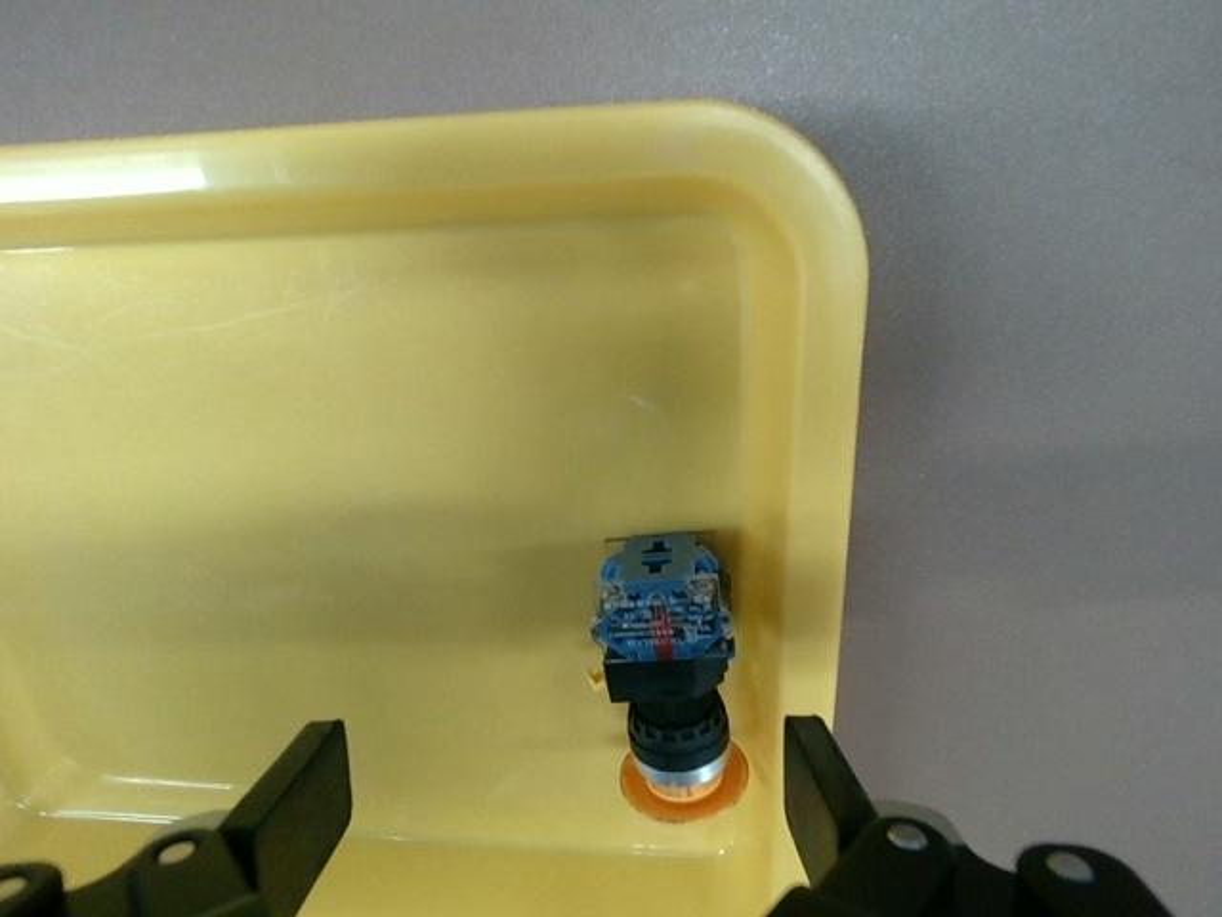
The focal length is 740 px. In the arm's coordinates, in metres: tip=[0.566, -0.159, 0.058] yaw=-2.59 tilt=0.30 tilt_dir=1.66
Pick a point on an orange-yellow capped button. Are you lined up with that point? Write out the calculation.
Orange-yellow capped button: pixel (663, 671)
Going straight down, the gripper lands at: (589, 643)
Gap right in the image ~ 0.019 m
Gap up in the image ~ -0.006 m
Image right, in the arm's axes = (cos(yaw), sin(yaw)) = (cos(-2.59), sin(-2.59)) = (-0.852, -0.524)
Image up, in the arm's axes = (-sin(yaw), cos(yaw)) = (0.524, -0.852)
Move = gap right * image right + gap up * image up = 0.019 * (-0.852, -0.524) + (-0.006) * (0.524, -0.852) = (-0.019, -0.005) m
Goal = tip + move = (0.566, -0.159) + (-0.019, -0.005) = (0.547, -0.164) m
Length of the move = sqrt((-0.019)**2 + (-0.005)**2) = 0.01965 m
Lined up (within 0.02 m)? 0.01965 < 0.02, so yes
